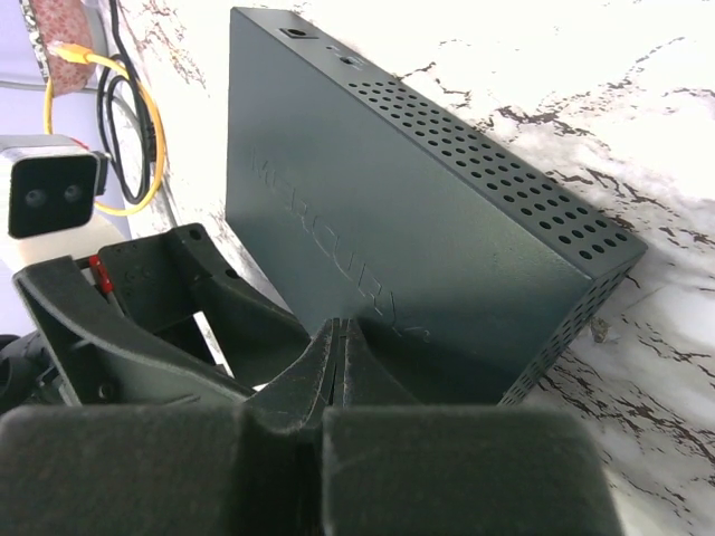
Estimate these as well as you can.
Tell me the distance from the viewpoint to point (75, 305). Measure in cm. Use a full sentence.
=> From the viewpoint of this photo, point (75, 305) is 17.8 cm away.
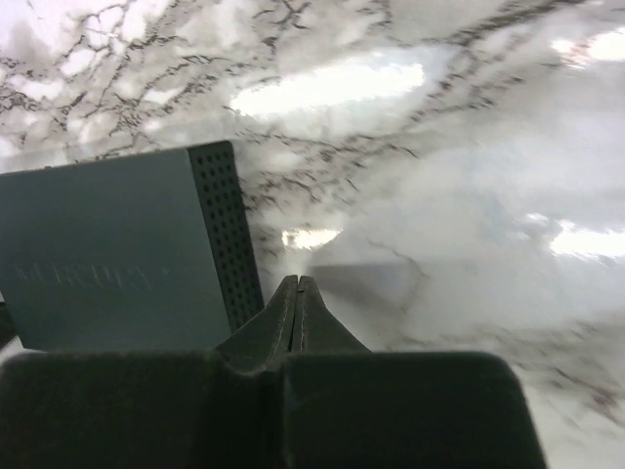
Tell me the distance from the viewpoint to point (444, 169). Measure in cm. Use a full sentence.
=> From the viewpoint of this photo, point (444, 169) is 12.2 cm away.
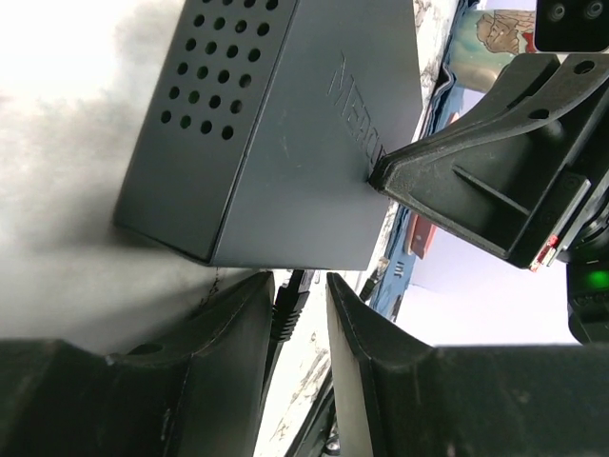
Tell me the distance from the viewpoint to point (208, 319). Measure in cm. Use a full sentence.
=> From the viewpoint of this photo, point (208, 319) is 9.5 cm away.
